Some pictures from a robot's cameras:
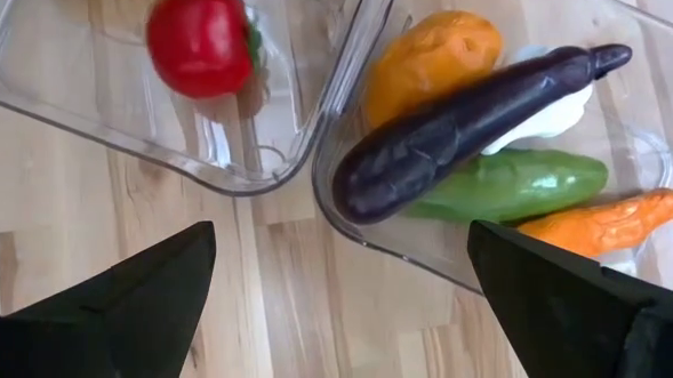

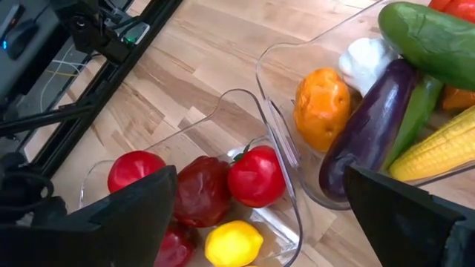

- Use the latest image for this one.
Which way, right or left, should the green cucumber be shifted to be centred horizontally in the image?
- left
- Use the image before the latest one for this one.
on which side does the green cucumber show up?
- right
